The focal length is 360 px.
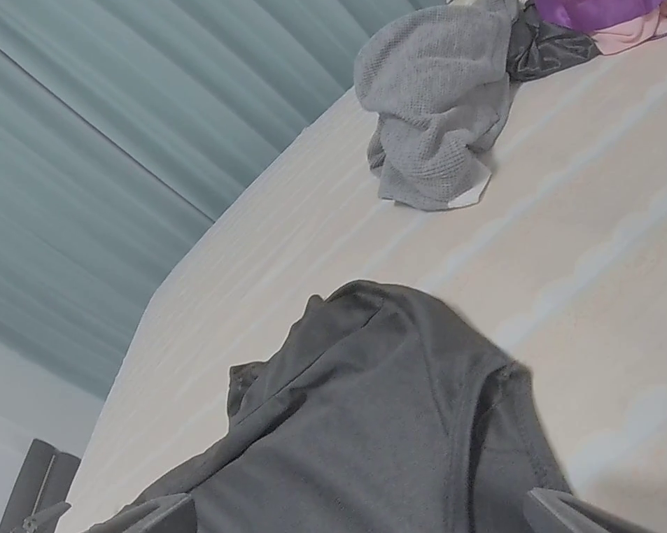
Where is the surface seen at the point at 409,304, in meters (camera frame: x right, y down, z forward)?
(0.047, 0.023, 0.217)

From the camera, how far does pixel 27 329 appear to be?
181.2 centimetres

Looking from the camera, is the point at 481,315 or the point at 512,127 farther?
the point at 512,127

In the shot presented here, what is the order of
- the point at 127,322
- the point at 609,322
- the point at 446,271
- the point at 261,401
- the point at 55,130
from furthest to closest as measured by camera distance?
the point at 127,322 → the point at 55,130 → the point at 261,401 → the point at 446,271 → the point at 609,322

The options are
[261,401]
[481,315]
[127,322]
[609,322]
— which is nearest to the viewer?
[609,322]

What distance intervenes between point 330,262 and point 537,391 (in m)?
0.260

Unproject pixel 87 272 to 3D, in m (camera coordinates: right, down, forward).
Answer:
(-1.264, -0.003, 1.675)

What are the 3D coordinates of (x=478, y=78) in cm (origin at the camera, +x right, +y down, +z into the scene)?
(13.1, -17.8, 30.8)

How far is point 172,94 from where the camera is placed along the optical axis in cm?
131.6

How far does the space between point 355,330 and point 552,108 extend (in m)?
0.255

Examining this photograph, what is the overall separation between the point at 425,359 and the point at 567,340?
7.4 cm

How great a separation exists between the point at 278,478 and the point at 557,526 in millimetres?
204

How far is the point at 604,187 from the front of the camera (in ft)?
0.614

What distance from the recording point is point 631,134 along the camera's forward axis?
0.638ft

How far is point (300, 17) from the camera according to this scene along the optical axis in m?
1.218

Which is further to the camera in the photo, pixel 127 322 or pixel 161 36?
pixel 127 322

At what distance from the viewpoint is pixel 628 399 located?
0.112 meters

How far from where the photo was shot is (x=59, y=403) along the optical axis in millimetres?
1928

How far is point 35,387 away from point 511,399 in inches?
107.24

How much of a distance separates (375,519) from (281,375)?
14.0 cm

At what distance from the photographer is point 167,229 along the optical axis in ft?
5.271

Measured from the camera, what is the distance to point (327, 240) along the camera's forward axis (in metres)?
0.419

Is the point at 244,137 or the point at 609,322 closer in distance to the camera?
the point at 609,322
